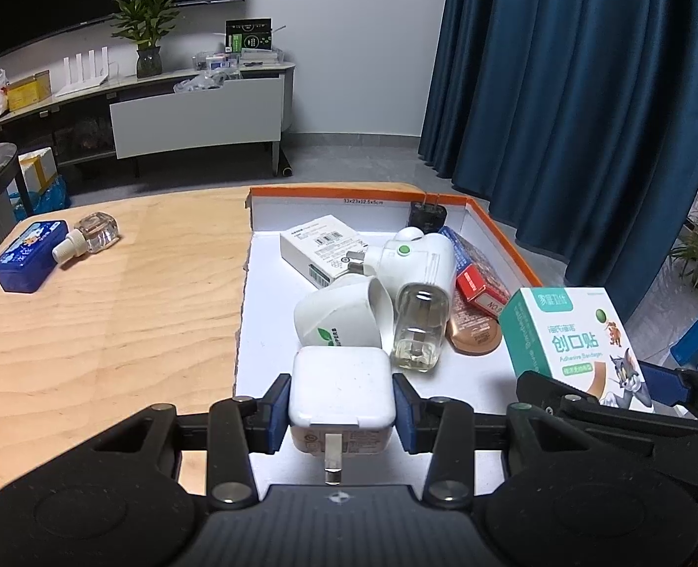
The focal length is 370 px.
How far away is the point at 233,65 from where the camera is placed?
1117mm

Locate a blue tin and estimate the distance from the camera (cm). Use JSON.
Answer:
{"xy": [30, 255], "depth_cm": 25.3}

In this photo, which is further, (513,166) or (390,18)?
(390,18)

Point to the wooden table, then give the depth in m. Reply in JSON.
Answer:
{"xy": [97, 317], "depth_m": 0.249}

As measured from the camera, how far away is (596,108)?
813 millimetres

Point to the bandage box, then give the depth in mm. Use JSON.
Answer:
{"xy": [570, 341], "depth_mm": 159}

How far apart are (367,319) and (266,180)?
1.273 meters

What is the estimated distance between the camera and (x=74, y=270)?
0.290 meters

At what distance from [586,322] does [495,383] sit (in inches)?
3.53

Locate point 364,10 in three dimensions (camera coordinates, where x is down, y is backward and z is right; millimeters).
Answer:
(-1231, -1313, 75)

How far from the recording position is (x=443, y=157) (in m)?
1.536

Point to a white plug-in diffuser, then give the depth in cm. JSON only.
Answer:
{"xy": [418, 263], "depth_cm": 24.0}

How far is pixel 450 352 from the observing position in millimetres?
258

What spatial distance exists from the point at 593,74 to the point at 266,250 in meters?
1.070

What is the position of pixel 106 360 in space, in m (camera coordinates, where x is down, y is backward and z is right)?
(0.053, -0.219, -0.174)

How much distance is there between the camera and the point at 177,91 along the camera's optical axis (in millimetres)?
1024

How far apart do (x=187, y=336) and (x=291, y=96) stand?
1487mm

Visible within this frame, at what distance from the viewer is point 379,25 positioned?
137.7 centimetres

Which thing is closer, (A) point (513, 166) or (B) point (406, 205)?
(B) point (406, 205)

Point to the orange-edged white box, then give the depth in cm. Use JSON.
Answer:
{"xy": [496, 238], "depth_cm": 32.1}

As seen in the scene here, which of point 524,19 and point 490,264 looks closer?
point 490,264

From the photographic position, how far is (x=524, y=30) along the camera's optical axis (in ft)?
3.272

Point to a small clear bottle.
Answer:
(94,235)
